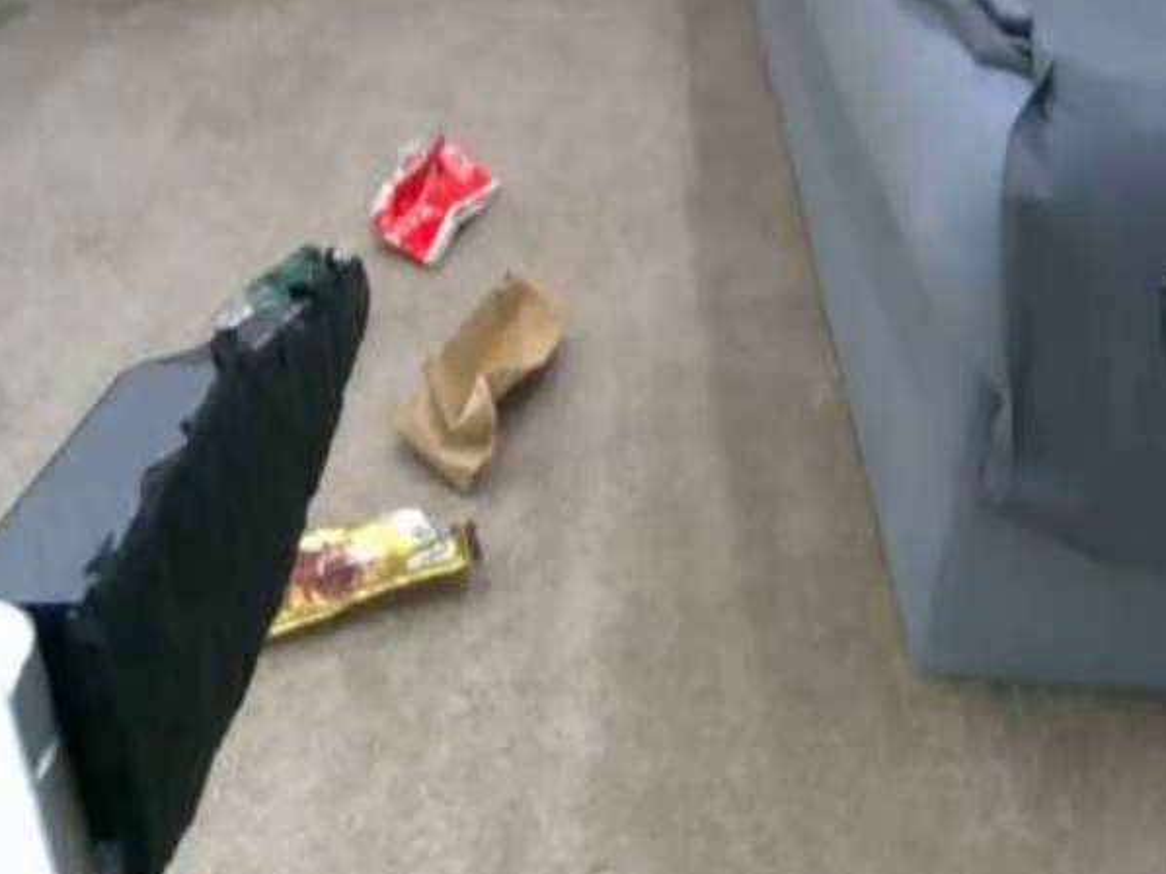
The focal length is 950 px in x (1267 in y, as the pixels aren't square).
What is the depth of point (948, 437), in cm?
54.3
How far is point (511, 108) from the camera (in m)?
1.232
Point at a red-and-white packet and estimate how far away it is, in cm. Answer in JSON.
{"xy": [429, 196], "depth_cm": 97.6}
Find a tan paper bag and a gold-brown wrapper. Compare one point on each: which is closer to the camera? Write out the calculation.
Tan paper bag: pixel (482, 377), depth ≈ 70.4 cm
Gold-brown wrapper: pixel (371, 562), depth ≈ 62.8 cm
Comparison: 62.8 < 70.4
Closer: gold-brown wrapper
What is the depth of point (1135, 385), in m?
0.455
